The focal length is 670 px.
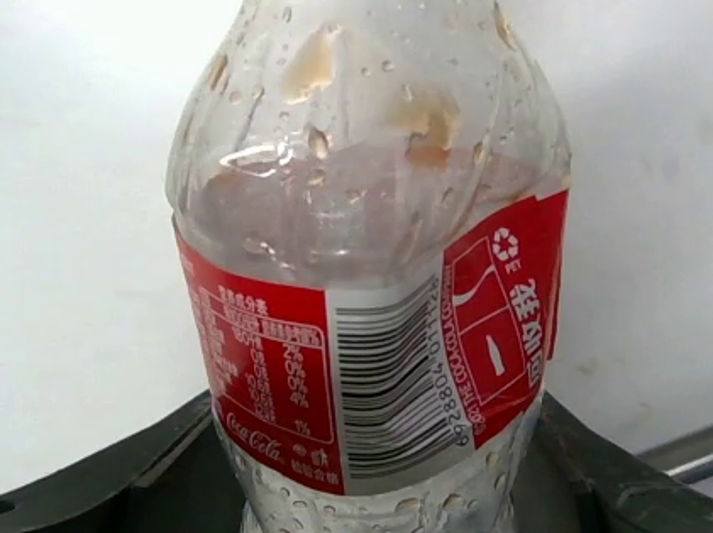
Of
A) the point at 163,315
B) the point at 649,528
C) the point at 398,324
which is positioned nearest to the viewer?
the point at 649,528

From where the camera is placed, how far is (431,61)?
0.098 metres

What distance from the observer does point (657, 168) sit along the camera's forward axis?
211mm

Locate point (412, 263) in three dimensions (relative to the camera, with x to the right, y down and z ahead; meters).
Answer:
(0.008, 0.000, 0.091)

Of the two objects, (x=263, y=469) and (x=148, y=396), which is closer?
(x=263, y=469)

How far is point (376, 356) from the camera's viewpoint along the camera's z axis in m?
0.093

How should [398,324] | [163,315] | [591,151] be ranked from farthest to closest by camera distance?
[163,315] > [591,151] > [398,324]

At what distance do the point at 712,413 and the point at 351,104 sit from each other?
21.1 cm

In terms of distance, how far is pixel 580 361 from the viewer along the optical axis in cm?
23.3

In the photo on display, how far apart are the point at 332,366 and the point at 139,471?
0.030 m

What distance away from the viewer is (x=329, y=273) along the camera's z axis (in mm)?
90

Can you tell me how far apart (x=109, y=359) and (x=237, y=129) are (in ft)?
0.541

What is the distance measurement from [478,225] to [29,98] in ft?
0.565

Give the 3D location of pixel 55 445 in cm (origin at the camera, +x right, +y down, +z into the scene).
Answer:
(-11.3, 6.8, 25.3)

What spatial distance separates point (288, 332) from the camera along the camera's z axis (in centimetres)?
9.4

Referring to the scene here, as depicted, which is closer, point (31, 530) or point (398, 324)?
point (31, 530)

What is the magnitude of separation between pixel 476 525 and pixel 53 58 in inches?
7.14

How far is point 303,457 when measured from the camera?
103 mm

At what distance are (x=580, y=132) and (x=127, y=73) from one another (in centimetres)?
14.0

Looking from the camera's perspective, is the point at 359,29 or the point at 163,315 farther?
the point at 163,315

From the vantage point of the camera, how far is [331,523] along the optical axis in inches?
4.36

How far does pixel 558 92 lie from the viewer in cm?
20.5

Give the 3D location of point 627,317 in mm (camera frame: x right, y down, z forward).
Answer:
(96, 18, 227)
